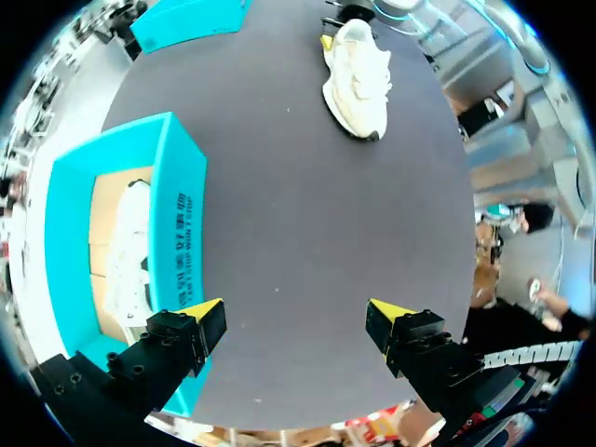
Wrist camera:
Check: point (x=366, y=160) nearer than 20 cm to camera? no
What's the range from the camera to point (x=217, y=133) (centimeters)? 29.4 cm
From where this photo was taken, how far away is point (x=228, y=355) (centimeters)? 27.9 cm
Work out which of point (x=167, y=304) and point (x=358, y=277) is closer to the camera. point (x=167, y=304)
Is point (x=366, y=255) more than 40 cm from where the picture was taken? no
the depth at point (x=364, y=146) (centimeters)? 33.0 cm
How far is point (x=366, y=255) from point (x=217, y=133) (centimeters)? 33.2 cm
